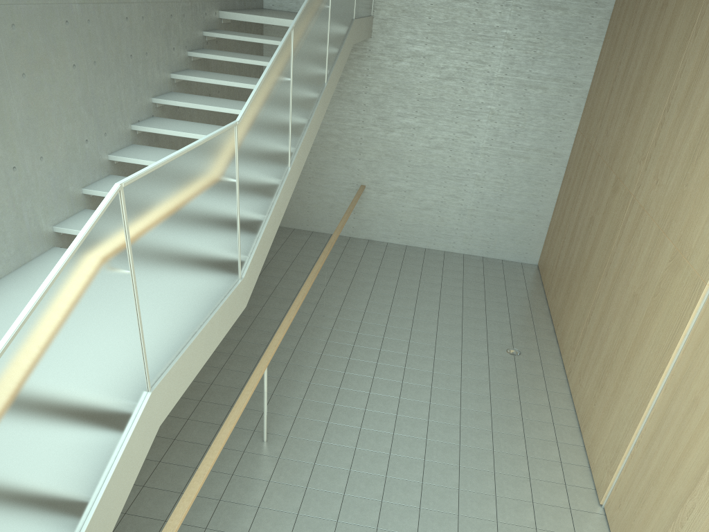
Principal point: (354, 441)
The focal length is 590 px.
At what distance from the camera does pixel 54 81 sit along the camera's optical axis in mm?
4211

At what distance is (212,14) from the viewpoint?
6641 millimetres

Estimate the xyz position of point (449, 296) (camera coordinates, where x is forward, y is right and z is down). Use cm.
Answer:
(842, 136, -208)

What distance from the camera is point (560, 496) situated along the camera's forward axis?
5.21m

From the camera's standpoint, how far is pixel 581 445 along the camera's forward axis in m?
5.85

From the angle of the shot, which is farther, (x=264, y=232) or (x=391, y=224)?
(x=391, y=224)

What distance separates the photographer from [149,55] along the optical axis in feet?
17.9

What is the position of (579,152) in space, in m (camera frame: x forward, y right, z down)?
(8.21, 3.14, -4.04)

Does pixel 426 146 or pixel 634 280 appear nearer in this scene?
pixel 634 280

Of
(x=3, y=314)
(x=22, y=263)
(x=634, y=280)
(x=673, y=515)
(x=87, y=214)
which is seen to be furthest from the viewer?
(x=634, y=280)

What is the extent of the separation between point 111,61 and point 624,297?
489 cm

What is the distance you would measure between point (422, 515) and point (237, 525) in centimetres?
150

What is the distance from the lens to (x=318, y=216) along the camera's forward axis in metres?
9.88

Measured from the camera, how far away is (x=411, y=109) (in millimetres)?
8733

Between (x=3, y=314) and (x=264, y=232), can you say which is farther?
(x=264, y=232)

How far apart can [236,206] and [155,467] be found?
229 cm

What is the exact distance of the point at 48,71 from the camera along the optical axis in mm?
4132

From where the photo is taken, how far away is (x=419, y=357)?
695 cm

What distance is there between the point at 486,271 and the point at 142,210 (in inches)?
297

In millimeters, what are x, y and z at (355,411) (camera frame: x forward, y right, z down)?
(5941, 10, -313)

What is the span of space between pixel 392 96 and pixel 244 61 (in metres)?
3.23

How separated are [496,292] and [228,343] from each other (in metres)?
4.18

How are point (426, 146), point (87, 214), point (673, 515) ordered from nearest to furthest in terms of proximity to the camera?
point (673, 515), point (87, 214), point (426, 146)
